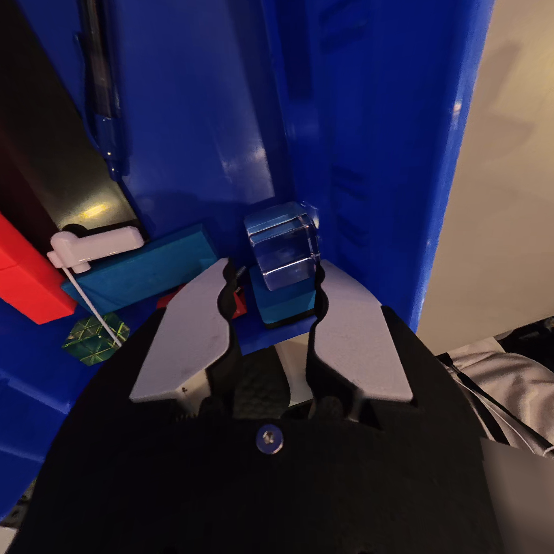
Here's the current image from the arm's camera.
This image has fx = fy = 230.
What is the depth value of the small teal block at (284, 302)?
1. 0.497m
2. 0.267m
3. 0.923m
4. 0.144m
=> 4
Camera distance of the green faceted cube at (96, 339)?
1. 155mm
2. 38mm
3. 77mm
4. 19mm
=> 1
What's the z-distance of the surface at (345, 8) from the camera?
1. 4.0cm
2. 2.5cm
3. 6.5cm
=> 3
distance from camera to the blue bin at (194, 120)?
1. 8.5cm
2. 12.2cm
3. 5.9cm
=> 2
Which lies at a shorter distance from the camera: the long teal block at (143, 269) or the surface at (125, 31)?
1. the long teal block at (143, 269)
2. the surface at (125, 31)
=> 2
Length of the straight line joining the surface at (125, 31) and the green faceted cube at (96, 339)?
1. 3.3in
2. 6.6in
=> 2
